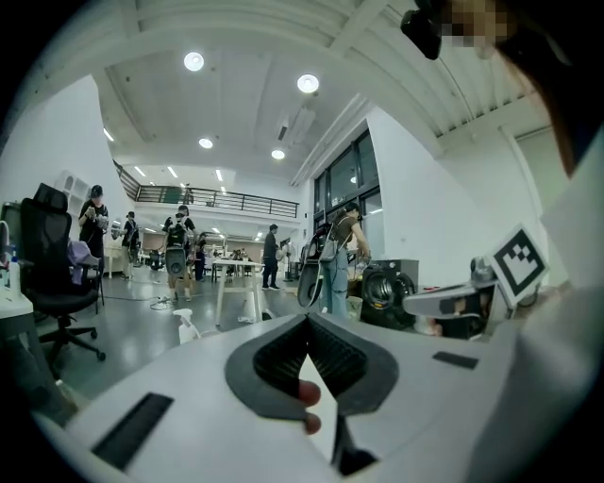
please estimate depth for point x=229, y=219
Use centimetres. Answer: Seen from the camera, point x=229, y=219 lies at a depth of 540.7 centimetres.
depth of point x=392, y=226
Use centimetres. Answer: The depth of point x=392, y=226 is 231.7 centimetres.
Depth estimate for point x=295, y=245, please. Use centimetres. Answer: The distance between the lens and point x=295, y=245 is 658.9 centimetres.
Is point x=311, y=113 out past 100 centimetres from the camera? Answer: Yes.
